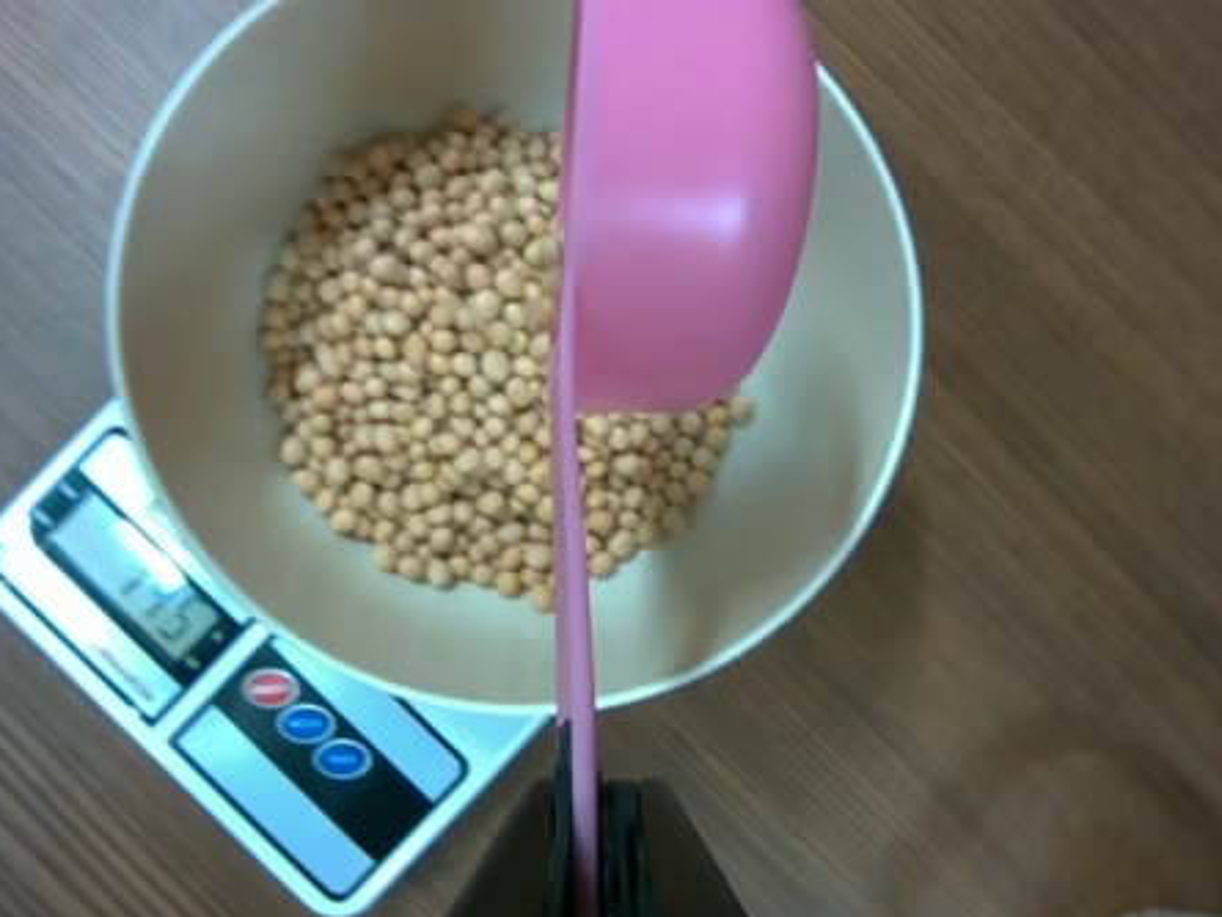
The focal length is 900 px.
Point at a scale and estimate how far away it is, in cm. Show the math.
Location: (337, 772)
Opposite edges: (53, 460), (444, 828)
Size in pixels = √((444 − 53)² + (828 − 460)²) = 537 px
True size ≈ 15.2 cm
Distance from the camera = focal length × true size ÷ size in pixels = 900 × 15.2 ÷ 537 = 25.5 cm
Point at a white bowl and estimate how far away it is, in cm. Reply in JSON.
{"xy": [323, 70], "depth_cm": 20.5}
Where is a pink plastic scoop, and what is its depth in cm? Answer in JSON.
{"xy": [692, 114], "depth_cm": 10.3}
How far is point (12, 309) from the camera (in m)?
0.271
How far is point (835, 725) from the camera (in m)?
0.284
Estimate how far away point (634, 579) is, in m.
0.234
